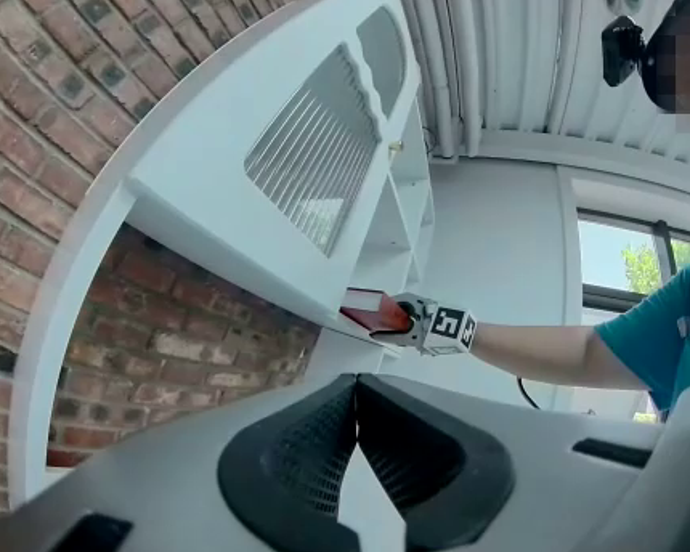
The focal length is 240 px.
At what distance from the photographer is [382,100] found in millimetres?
392

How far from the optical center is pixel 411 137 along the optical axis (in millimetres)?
696

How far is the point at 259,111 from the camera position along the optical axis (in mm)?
173

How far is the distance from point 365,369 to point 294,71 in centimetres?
71.2

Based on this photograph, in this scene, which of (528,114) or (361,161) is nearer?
(361,161)

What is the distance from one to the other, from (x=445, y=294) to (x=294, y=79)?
1.270 m

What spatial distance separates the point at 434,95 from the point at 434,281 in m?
1.024

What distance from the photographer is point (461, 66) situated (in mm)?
840

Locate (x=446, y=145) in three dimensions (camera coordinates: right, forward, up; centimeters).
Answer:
(62.5, 129.3, 80.1)

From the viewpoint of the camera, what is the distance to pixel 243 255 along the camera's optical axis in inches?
7.78

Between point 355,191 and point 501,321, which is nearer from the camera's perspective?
point 355,191

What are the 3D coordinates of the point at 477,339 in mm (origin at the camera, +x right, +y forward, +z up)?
(259, 435, -128)

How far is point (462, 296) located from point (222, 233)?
1.294 meters

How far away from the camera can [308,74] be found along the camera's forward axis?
20.5cm

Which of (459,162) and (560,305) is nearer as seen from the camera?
(560,305)

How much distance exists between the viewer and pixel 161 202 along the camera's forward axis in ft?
0.430

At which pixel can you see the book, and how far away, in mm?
(365, 318), 425 mm

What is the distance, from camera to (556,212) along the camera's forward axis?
46.10 inches
